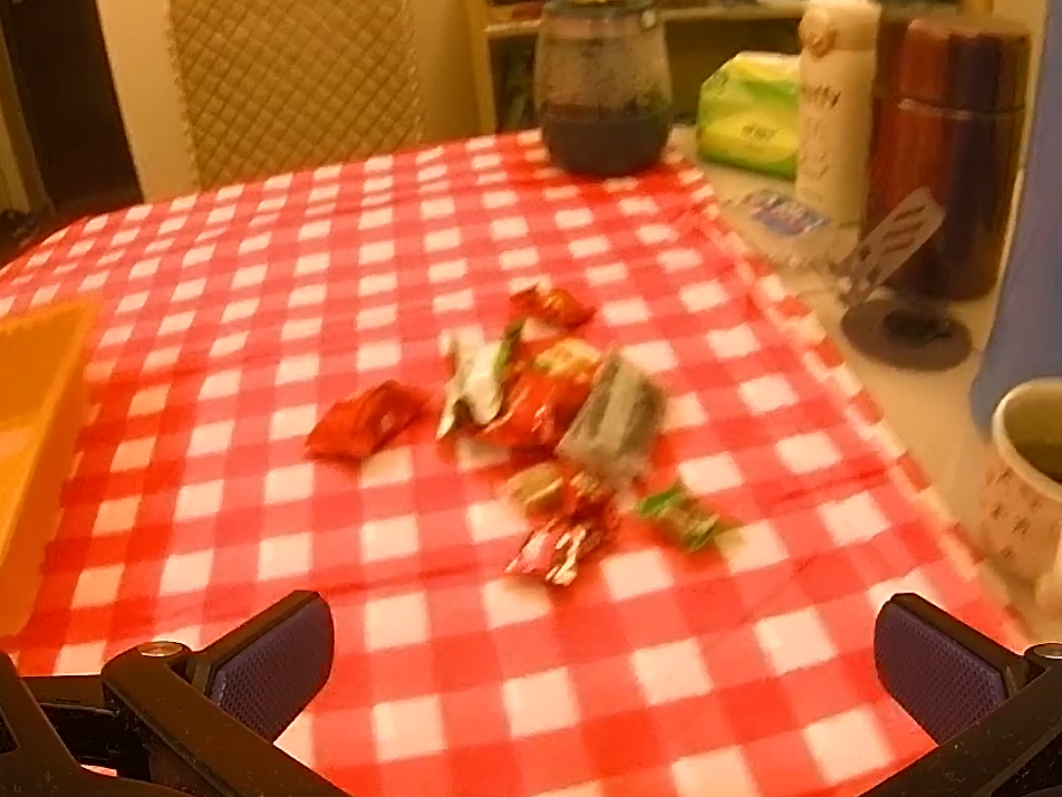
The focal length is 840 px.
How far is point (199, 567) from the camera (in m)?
0.387
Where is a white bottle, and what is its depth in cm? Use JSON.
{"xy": [834, 106], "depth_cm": 60.5}
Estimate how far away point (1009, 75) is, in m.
0.470
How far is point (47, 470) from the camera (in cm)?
38.9
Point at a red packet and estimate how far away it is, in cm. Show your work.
Position in the image: (367, 420)
Edge pixels: (315, 458), (413, 386)
Size in pixels = √((413 - 315)² + (458 - 386)²) = 122 px
Physical size ≈ 7.0 cm
Distance from the camera = focal length × physical size / size in pixels = 840 × 7.0 / 122 = 48.2 cm
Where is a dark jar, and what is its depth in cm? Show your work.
Position in the image: (602, 97)
Edge pixels: (533, 83), (672, 83)
Size in pixels = 672 - 533 = 139 px
Physical size ≈ 12.7 cm
Distance from the camera = focal length × physical size / size in pixels = 840 × 12.7 / 139 = 76.7 cm
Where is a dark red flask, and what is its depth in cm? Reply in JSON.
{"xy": [940, 142], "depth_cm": 50.7}
